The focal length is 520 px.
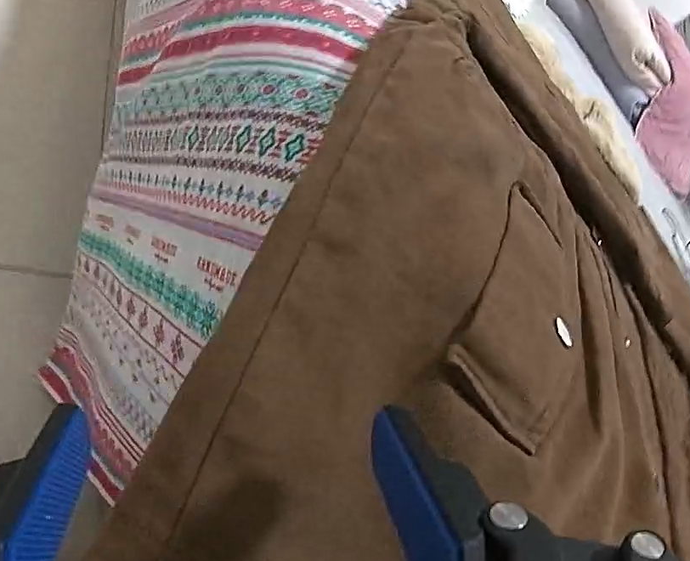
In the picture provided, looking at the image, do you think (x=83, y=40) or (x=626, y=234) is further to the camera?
(x=83, y=40)

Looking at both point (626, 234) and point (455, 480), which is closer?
point (455, 480)

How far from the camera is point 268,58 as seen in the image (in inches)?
10.75

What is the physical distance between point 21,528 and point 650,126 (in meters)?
2.006

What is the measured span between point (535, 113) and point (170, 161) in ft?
0.893

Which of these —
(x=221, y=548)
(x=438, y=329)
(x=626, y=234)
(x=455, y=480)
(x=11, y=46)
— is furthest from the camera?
(x=11, y=46)

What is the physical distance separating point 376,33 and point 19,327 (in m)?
0.471

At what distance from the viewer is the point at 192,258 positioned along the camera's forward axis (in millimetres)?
285

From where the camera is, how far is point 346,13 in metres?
0.288

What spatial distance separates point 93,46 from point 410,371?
787 millimetres

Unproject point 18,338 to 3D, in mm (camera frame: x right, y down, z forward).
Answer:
(-350, 64, 484)

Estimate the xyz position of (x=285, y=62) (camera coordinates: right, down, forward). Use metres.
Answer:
(-0.028, -0.120, 0.269)

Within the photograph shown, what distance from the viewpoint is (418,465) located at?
0.096 m

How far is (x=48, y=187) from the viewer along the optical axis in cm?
57.3

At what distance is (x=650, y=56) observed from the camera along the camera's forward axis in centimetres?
145.4

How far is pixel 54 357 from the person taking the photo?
0.485 metres

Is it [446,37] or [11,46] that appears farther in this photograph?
[11,46]

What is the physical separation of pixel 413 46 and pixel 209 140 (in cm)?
12.9

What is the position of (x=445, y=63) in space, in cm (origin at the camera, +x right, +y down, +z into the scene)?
(6.1, -12.1, 27.5)

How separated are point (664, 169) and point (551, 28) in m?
0.758

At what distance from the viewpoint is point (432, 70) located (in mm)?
264

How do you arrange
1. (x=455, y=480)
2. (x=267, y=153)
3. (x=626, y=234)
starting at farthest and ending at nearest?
1. (x=626, y=234)
2. (x=267, y=153)
3. (x=455, y=480)

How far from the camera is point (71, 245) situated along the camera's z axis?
0.571 m
